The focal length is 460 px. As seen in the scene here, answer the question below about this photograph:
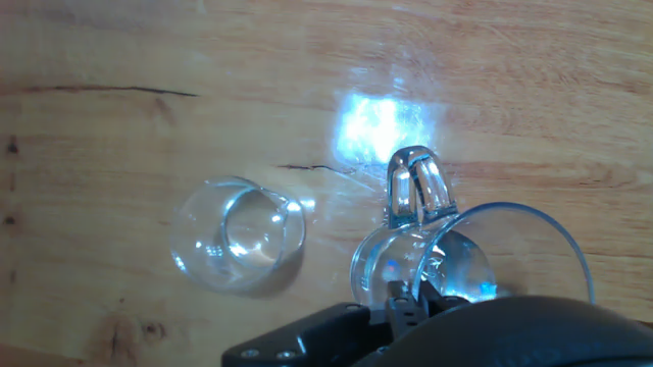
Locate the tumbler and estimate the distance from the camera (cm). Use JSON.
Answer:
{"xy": [237, 237], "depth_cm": 45.4}

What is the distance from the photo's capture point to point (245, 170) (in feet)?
1.494

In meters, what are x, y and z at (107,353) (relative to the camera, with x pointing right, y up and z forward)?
(-0.227, -0.169, 0.468)

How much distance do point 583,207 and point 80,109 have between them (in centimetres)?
49.8

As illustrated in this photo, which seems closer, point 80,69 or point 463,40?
point 463,40

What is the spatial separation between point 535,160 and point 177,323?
378mm

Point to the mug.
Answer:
(464,254)

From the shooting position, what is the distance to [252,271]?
1.483 feet

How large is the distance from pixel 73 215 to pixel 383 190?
315 millimetres

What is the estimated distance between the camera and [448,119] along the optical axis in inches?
17.09

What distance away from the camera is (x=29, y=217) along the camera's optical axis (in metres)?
0.479

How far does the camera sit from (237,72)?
45.8 centimetres

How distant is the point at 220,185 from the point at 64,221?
6.63 inches

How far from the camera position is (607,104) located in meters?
0.419

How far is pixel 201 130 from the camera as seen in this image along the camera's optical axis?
460mm

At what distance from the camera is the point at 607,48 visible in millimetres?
420

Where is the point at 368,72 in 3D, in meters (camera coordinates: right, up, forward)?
(0.034, 0.108, 0.444)

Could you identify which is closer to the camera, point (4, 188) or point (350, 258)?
point (350, 258)
